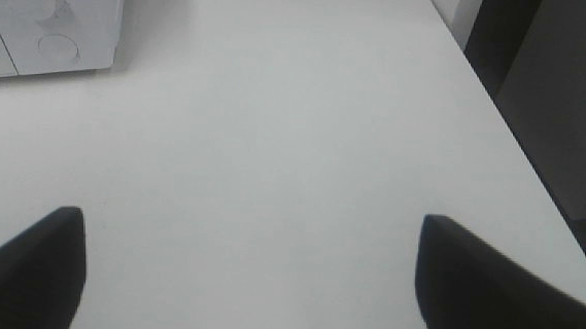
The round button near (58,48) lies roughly 42.7 cm from the fingertips.
